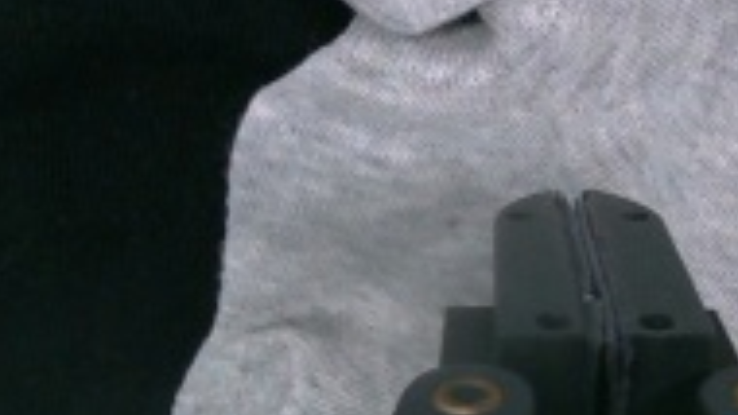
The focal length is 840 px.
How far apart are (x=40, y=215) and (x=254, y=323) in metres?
0.04

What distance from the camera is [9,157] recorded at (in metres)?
0.13

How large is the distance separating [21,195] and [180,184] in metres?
0.02

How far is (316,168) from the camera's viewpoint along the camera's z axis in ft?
0.42

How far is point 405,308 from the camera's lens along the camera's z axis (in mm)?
114

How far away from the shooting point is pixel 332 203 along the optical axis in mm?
130

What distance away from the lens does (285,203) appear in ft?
0.43

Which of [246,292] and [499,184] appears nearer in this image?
[499,184]

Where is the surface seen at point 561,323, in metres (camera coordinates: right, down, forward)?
(0.019, 0.011, 0.080)

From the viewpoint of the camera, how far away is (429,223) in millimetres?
113

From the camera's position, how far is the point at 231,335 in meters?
0.14

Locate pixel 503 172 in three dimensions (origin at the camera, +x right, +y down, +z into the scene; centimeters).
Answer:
(1.8, -0.5, 11.0)

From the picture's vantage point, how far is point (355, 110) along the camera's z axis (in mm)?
127

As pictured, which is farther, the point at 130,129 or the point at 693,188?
the point at 130,129

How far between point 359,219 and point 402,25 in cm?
2.9

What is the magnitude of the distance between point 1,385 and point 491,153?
3.28 inches

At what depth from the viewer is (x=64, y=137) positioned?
0.429ft

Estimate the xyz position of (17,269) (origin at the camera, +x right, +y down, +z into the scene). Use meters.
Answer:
(-0.052, 0.009, 0.134)
